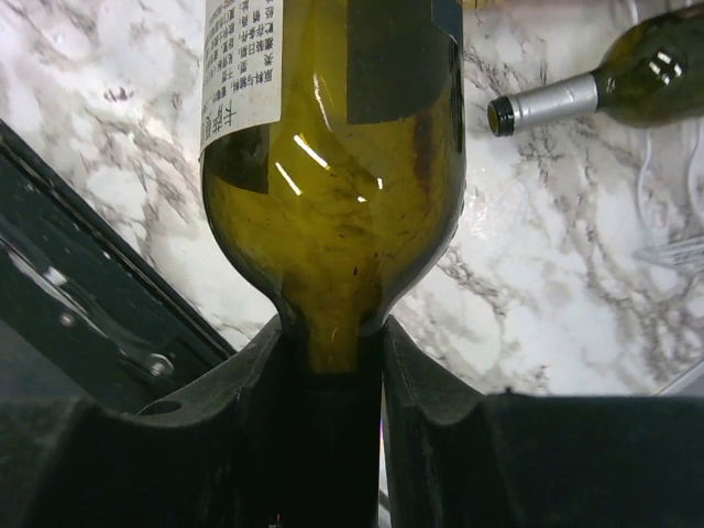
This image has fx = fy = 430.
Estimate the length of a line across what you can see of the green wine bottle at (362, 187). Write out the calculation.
Real size ≈ 6.7 cm
Edges: (202, 187), (463, 187)
Size in pixels = 463 - 202 = 261 px
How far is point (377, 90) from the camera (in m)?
0.094
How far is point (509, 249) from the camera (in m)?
0.374
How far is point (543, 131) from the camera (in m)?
0.353
